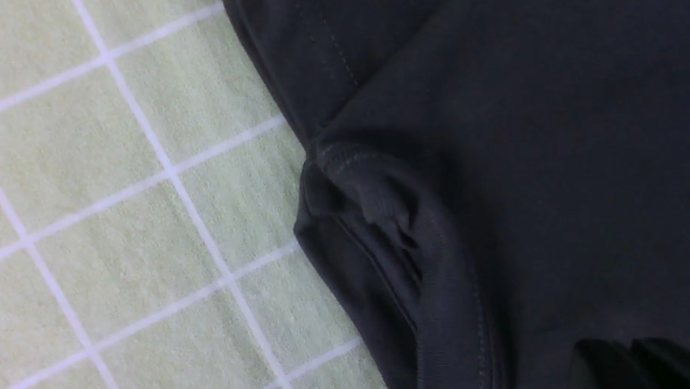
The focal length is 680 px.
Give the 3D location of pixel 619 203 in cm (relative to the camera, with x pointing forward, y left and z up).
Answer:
(21.5, -8.7, -0.3)

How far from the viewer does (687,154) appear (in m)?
0.218

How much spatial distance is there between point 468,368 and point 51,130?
0.467 feet

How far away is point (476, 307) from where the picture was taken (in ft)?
0.627

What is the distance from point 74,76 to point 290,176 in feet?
0.234

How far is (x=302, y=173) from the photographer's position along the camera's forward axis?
0.209 metres

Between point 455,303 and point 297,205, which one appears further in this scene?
point 297,205

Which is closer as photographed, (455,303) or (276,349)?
(455,303)

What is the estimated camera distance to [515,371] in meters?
0.202

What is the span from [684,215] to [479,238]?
0.231 feet

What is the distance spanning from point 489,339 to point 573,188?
5.6 centimetres

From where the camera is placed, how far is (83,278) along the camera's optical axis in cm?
21.4

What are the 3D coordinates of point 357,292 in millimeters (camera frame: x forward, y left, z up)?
(216, -4, -31)

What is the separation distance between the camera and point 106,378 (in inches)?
8.52

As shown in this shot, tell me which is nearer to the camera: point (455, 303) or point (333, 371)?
point (455, 303)

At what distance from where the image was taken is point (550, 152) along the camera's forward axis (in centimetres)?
21.2

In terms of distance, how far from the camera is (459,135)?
203 millimetres

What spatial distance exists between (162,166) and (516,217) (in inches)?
4.37

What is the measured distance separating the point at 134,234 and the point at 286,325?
5.7 centimetres

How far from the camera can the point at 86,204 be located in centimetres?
21.3

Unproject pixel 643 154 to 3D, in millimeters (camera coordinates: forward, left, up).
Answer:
(216, -95, 13)
